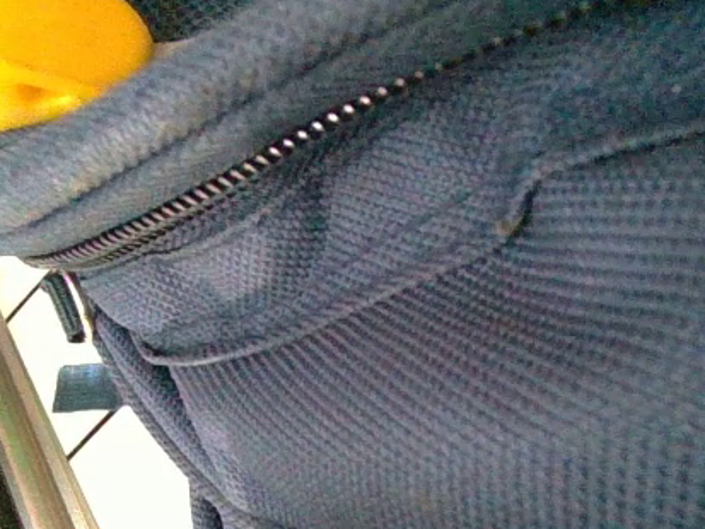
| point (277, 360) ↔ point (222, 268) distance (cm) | 1.3 |
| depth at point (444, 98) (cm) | 7.3 |
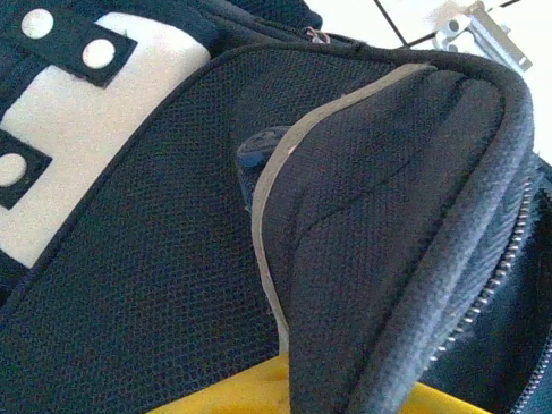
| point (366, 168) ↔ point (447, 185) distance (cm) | 1.8 |
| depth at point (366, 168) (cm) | 7.7 |
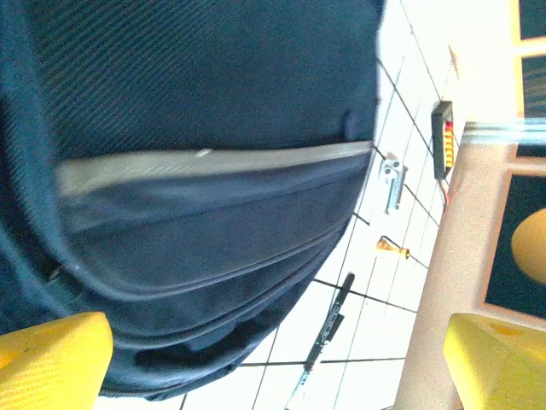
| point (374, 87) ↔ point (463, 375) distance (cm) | 22.3 |
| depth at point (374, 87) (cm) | 26.0 |
